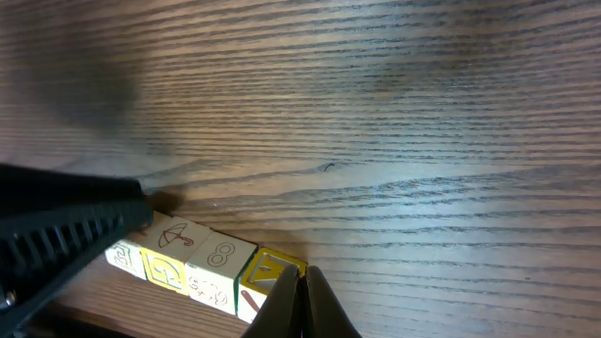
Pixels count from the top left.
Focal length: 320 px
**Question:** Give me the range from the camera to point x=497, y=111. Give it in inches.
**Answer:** Approximately 4.5 in

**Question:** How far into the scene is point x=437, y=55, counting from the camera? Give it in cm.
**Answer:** Approximately 11.2 cm

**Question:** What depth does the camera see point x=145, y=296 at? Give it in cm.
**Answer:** Approximately 27.2 cm

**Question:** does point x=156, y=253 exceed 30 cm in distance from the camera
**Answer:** No

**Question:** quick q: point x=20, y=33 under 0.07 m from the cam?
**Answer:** No

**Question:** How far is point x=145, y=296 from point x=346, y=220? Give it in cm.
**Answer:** Approximately 21.0 cm

